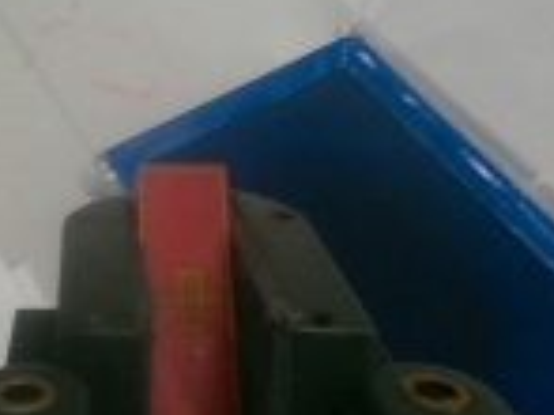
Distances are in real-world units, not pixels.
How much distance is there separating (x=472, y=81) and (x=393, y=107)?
4.1cm

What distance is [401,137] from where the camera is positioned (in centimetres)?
22.8

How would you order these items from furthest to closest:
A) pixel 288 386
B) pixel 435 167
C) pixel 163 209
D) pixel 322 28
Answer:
1. pixel 322 28
2. pixel 435 167
3. pixel 163 209
4. pixel 288 386

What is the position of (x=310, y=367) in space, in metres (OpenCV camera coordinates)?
(0.003, 0.015, 0.077)

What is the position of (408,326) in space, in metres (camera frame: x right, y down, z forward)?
(0.029, 0.027, 0.195)

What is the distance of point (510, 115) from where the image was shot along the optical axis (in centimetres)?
25.5

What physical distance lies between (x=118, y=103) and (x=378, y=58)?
76 millimetres

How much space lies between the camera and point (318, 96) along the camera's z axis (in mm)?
234

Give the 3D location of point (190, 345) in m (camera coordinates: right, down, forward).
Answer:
(-0.010, 0.015, 0.091)

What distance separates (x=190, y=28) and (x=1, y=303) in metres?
0.113

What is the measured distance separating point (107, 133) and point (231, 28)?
2.26 inches

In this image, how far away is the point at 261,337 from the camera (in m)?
0.083

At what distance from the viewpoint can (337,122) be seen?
0.229 meters

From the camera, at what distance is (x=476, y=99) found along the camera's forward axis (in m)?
0.258

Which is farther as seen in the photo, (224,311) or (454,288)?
(454,288)

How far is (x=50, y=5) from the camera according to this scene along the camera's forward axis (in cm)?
26.9

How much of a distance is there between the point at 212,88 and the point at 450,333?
104mm

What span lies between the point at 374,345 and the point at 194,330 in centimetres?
2.2

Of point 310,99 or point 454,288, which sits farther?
point 310,99

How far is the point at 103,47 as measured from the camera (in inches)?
10.23

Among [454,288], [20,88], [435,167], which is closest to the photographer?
[454,288]

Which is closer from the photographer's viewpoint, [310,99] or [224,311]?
[224,311]

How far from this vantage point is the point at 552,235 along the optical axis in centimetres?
21.1
